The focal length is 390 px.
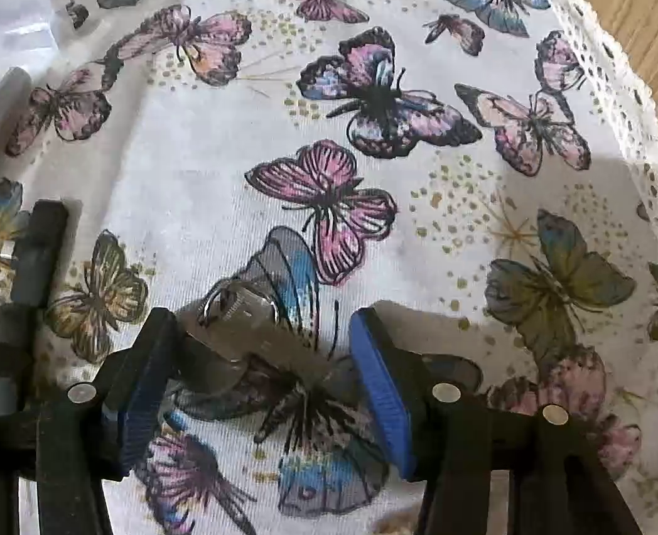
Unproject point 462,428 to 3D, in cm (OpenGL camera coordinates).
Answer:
(2.8, -3.3, -7.2)

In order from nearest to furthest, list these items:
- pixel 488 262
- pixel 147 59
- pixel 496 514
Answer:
pixel 496 514, pixel 488 262, pixel 147 59

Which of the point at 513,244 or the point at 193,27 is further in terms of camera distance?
the point at 193,27

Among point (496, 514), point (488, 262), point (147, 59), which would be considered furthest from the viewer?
point (147, 59)

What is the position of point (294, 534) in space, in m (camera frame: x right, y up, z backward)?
(-0.006, -0.084, -0.099)

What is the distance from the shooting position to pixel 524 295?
13.2 cm

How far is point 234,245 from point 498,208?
0.10 m

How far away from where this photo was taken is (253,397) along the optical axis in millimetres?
114

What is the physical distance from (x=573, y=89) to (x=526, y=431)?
19.4cm

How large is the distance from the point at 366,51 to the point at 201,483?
19.4cm

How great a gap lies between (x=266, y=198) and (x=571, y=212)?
0.438 ft

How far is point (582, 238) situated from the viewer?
0.473ft

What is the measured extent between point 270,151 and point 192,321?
0.07 meters

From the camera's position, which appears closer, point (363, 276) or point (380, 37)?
point (363, 276)

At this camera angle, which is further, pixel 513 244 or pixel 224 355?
pixel 513 244

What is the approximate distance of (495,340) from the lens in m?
0.12

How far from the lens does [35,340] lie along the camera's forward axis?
0.356ft

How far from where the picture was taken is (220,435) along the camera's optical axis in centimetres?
10.9

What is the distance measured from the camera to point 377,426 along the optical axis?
0.11 meters

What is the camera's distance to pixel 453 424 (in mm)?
73

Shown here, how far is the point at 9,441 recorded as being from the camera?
0.180ft

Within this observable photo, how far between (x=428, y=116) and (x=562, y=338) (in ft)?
0.35

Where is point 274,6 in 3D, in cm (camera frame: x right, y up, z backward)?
(-2.4, 14.1, -17.5)
